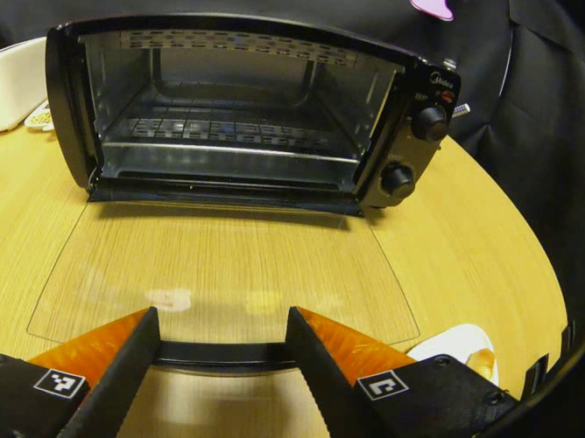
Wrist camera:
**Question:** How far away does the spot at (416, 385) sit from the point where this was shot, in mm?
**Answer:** 71 mm

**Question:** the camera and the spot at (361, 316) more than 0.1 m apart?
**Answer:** yes

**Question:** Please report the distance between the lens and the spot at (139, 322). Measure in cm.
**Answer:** 11.4 cm

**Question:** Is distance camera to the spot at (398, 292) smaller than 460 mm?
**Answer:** yes

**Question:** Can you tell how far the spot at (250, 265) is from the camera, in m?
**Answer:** 0.205 m

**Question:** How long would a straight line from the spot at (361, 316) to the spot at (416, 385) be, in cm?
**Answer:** 12.6 cm

